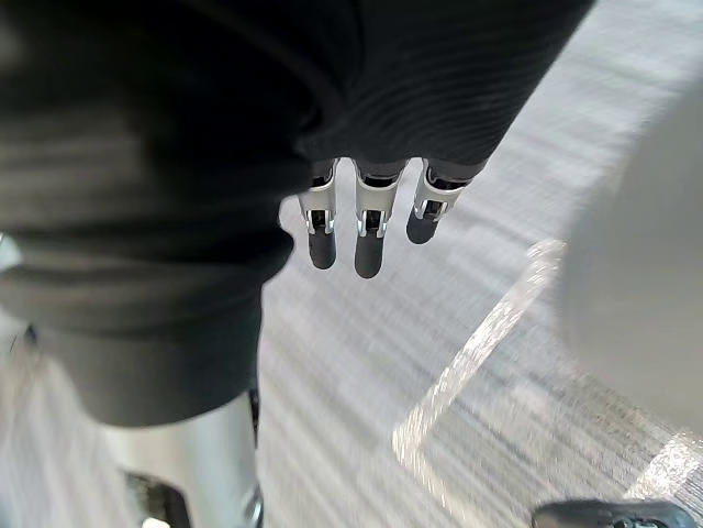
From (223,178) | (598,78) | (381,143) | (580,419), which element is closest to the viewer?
(223,178)

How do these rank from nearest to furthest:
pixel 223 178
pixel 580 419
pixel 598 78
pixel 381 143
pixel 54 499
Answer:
pixel 223 178 → pixel 381 143 → pixel 580 419 → pixel 598 78 → pixel 54 499

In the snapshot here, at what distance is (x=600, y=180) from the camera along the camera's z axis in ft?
1.655

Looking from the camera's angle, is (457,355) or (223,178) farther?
(457,355)

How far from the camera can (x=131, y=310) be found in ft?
0.152

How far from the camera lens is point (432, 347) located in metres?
0.579

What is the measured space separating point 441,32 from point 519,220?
57.4 centimetres

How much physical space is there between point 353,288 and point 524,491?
422 millimetres

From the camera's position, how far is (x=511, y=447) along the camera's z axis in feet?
1.625

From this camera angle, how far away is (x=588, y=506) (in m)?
0.440

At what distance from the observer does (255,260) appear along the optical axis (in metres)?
0.056

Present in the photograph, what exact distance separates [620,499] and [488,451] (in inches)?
6.44

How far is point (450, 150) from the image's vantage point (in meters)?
0.081

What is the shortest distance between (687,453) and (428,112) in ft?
1.937

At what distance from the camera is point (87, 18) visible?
0.034m

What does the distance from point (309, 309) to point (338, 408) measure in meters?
0.210

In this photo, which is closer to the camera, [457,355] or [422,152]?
[422,152]

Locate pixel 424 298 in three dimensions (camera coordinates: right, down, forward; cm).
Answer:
(14.8, 3.9, 60.1)

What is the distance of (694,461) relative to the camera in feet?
1.308

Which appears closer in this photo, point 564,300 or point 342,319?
point 564,300

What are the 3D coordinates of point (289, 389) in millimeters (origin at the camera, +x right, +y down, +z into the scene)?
(-112, 239, 705)

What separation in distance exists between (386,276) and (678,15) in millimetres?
625

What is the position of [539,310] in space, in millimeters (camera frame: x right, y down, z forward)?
(302, 51, 510)
